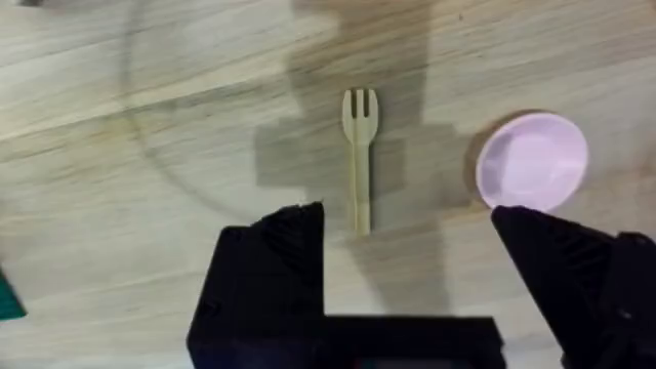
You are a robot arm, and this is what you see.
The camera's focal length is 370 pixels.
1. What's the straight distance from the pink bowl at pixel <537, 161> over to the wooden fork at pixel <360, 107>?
13.7 cm
